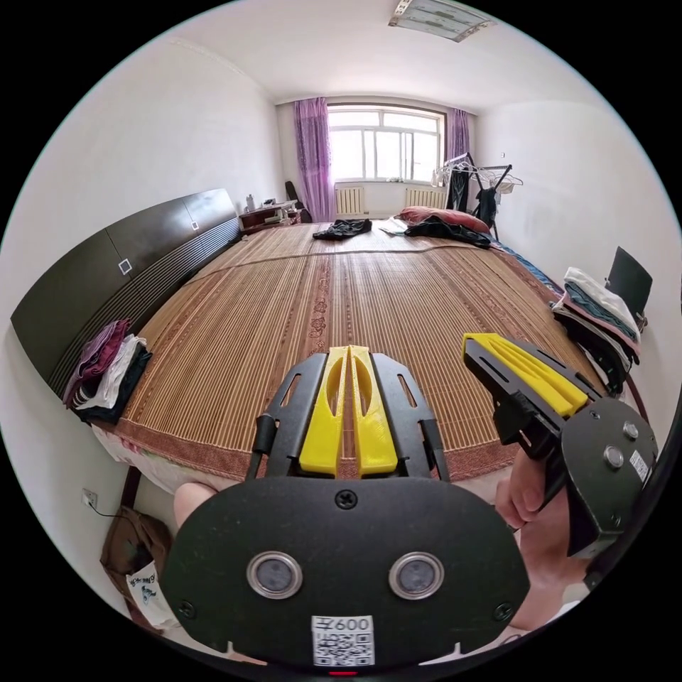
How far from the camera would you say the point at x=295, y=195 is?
5.53 meters.

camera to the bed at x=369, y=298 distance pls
1.10 meters.

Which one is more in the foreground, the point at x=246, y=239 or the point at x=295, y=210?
The point at x=246, y=239.

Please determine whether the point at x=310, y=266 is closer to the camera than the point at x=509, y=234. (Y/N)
Y.

